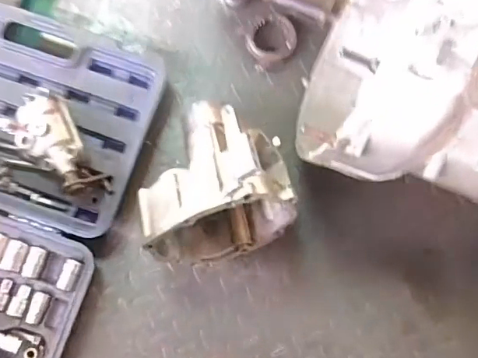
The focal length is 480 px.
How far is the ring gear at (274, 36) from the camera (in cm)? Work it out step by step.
Endpoints: (270, 12), (270, 65)
Actual span ≈ 7.8 cm
Apparent span = 65 − 12 = 53 px
Distance = focal length × actual span ÷ apparent span = 480 × 7.8 ÷ 53 = 70.6 cm
